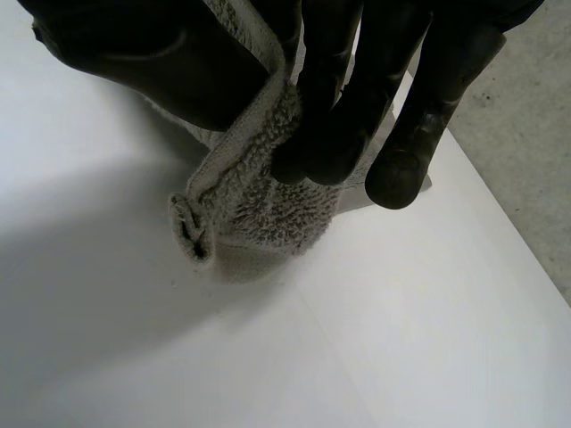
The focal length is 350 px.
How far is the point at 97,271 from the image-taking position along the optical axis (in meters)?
0.138

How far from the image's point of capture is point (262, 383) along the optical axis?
0.524ft

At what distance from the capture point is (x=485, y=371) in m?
0.293

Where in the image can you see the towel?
(260, 214)

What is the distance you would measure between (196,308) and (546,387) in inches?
15.53

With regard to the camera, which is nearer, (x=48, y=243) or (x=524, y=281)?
(x=48, y=243)

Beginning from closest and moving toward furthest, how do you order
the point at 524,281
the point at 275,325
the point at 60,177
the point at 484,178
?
1. the point at 60,177
2. the point at 275,325
3. the point at 524,281
4. the point at 484,178

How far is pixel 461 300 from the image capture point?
0.326 meters

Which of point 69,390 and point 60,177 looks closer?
point 69,390

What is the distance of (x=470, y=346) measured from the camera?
296 millimetres

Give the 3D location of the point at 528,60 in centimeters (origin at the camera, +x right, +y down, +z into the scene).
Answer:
(38.2, -23.4, 54.0)

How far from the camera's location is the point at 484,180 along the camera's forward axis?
24.11 inches

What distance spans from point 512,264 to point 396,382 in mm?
371

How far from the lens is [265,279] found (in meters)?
0.189

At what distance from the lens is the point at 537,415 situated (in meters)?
0.316

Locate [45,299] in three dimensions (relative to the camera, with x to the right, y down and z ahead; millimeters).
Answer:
(-84, 31, 124)

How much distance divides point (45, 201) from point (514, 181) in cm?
66.2

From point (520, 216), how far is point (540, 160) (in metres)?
0.096
